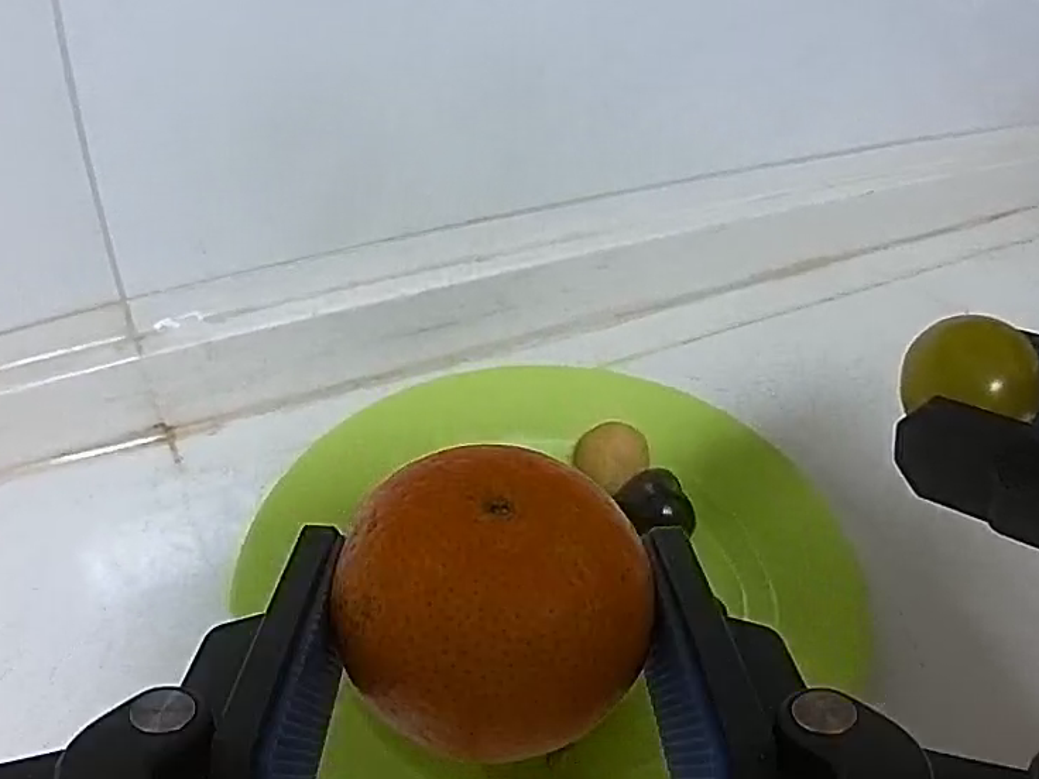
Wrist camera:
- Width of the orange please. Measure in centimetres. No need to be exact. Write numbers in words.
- four centimetres
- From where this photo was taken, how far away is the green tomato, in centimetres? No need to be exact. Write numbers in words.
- thirteen centimetres
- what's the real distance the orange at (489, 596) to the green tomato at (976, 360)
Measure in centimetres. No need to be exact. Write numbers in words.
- ten centimetres
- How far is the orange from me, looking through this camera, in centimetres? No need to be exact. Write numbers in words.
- nine centimetres
